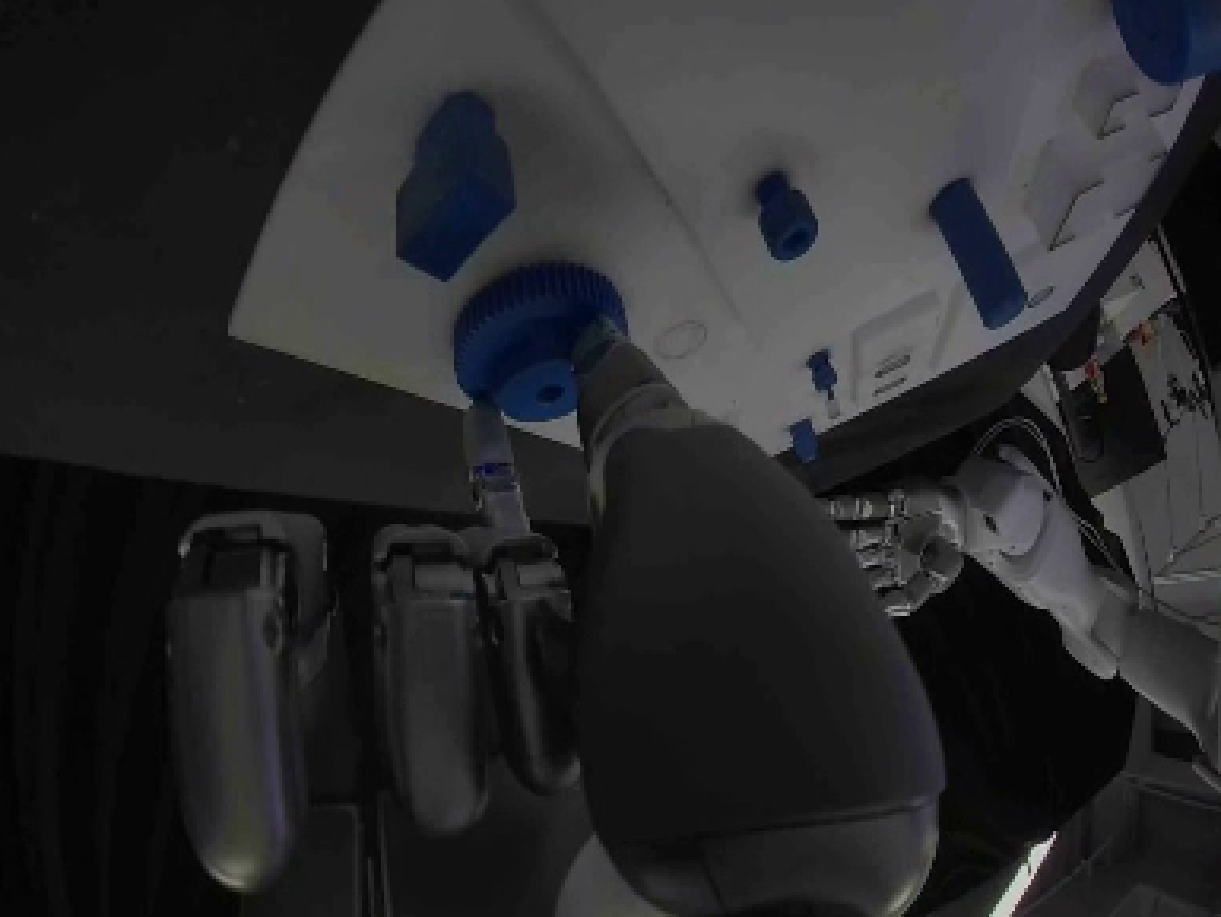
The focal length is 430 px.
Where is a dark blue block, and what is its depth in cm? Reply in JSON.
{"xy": [461, 185], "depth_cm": 6.4}
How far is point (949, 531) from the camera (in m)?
0.351
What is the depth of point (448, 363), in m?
0.152
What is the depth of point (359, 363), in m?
0.136
